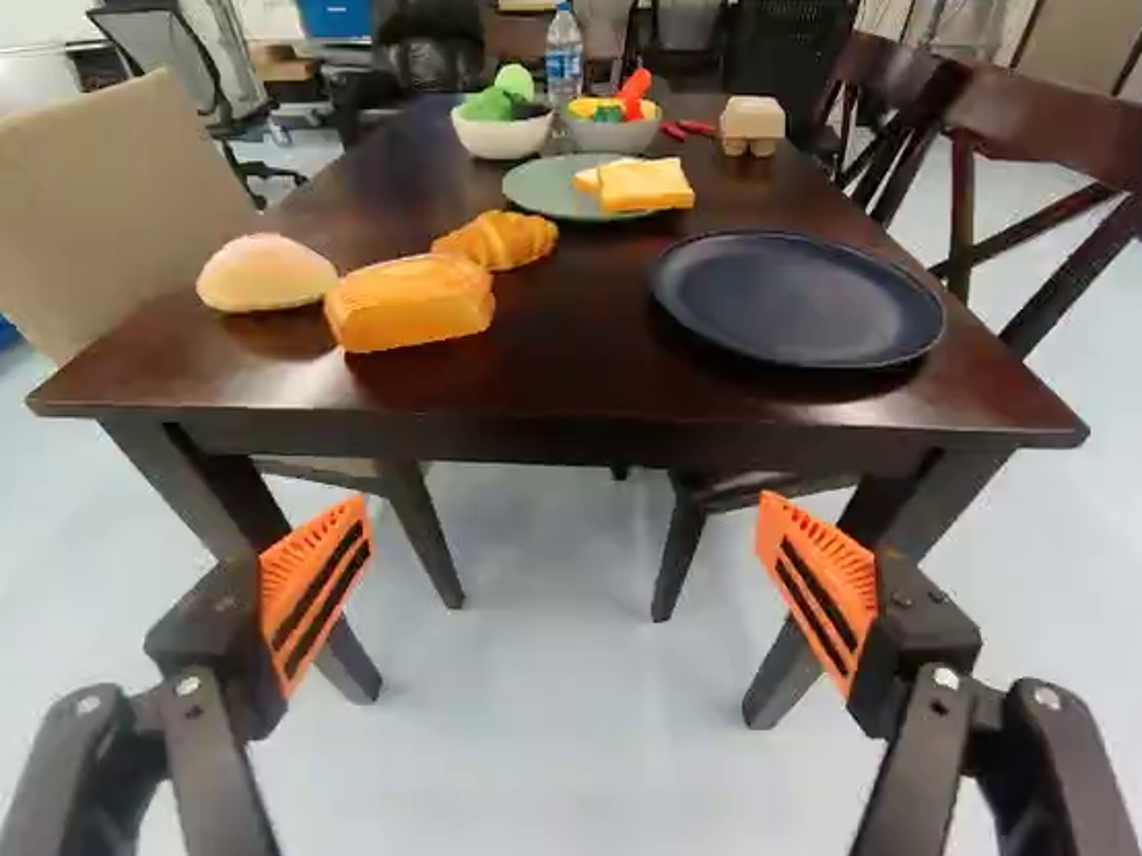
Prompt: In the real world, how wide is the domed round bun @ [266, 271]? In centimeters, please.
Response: About 6.5 cm.

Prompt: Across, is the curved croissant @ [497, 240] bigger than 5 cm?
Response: Yes.

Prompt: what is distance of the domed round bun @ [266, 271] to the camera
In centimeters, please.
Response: About 41.8 cm.

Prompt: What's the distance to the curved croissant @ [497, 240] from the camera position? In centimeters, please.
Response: About 49.6 cm.

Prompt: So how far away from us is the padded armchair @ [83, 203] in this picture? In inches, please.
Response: About 26.0 in.

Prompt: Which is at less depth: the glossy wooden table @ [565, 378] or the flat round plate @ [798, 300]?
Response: The glossy wooden table.

